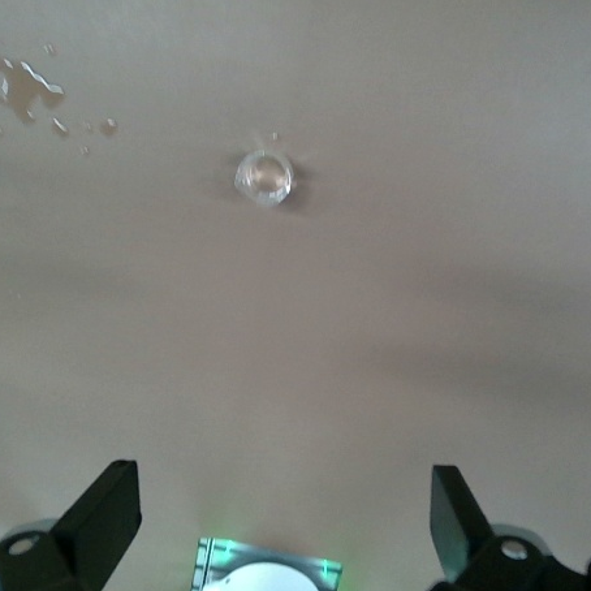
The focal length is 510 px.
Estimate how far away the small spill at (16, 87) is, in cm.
52.2
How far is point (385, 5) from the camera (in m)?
0.459
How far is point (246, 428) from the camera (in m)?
0.613
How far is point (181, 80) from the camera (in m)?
0.487
